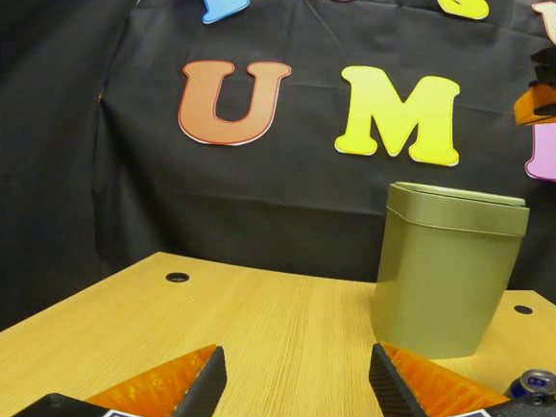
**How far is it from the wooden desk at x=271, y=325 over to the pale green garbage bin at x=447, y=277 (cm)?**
About 28.4 cm

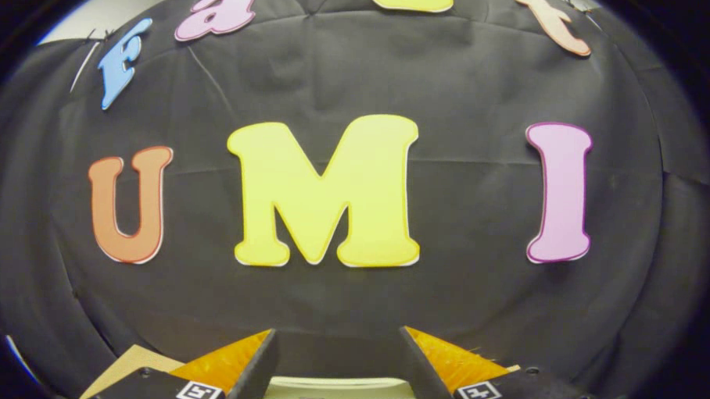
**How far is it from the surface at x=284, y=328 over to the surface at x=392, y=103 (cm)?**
About 52.3 cm

